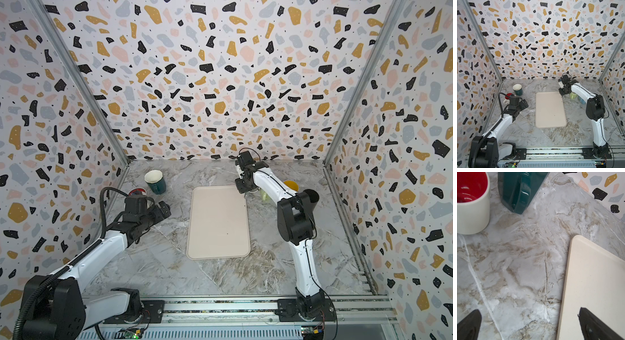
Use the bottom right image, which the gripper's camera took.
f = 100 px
what correction lines the end effector up with the teal mug seen at x=513, y=188? horizontal and vertical
Round it.
Answer:
left 0.03 metres and up 0.11 metres
Along the line the hand is pointing, how far ahead of the fingertips does the red-lined mug seen at x=459, y=216 lie? Round it.
Answer:
0.08 metres
The red-lined mug seen at x=459, y=216, left of the hand or right of it?
Answer:
left
